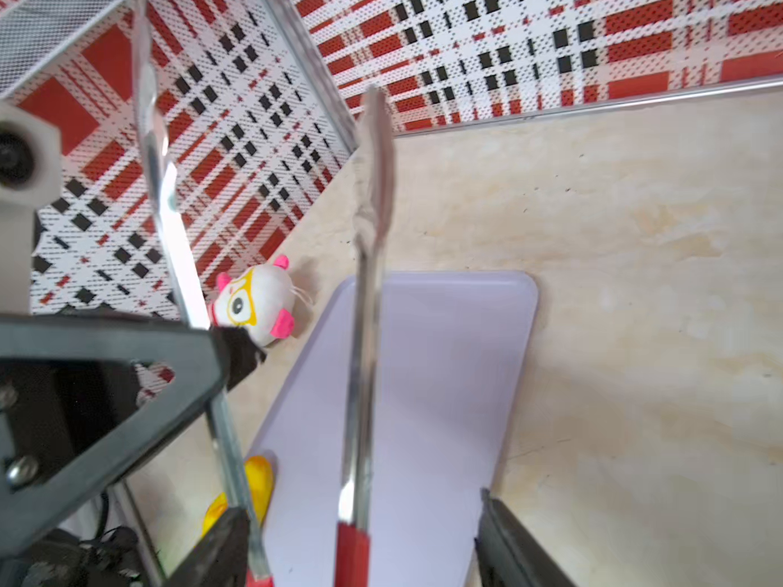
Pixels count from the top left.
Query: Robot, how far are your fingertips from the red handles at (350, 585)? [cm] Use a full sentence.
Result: The straight-line distance between the gripper tips and the red handles at (350, 585) is 1.0 cm.
